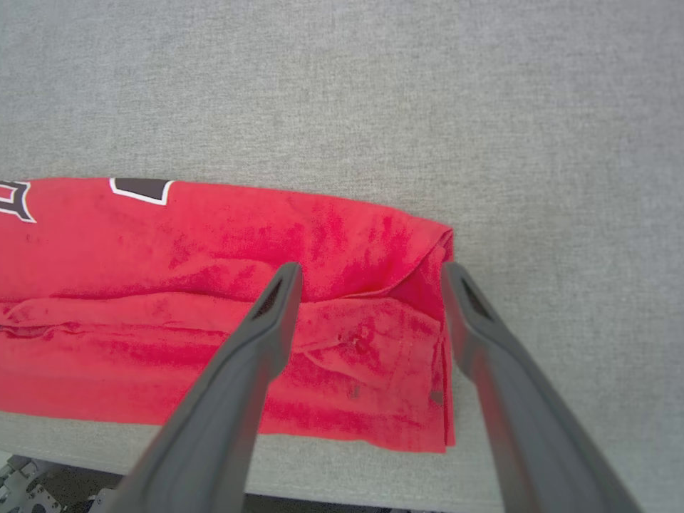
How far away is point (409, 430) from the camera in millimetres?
166

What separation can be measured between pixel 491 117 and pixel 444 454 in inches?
6.73

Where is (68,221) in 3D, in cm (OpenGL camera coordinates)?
(-15.4, 2.0, -20.3)

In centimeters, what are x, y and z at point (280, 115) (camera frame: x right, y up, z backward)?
(-3.4, 7.7, -19.3)

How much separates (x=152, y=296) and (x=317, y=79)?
146 millimetres

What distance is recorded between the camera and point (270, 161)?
191mm

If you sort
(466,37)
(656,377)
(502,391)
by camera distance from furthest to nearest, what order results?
(466,37)
(656,377)
(502,391)

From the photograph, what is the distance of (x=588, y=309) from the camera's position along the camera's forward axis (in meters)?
0.157

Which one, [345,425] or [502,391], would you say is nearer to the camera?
[502,391]

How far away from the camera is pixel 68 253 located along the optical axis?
20.4cm

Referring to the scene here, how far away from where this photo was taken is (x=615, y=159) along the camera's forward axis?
0.518 feet

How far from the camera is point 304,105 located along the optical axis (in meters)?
0.191

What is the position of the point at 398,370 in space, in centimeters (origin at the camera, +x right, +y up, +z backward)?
(2.6, -5.3, -16.1)

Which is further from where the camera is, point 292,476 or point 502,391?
point 292,476

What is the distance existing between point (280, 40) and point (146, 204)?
0.388 ft

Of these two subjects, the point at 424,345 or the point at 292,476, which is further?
the point at 292,476

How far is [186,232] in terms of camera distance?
0.190 meters

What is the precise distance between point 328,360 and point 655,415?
0.517 feet

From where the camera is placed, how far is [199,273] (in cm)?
18.7

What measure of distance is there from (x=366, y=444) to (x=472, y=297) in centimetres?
12.5

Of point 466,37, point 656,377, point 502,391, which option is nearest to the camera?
point 502,391

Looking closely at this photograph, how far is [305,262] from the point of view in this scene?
0.570ft

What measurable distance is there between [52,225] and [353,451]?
0.211 metres
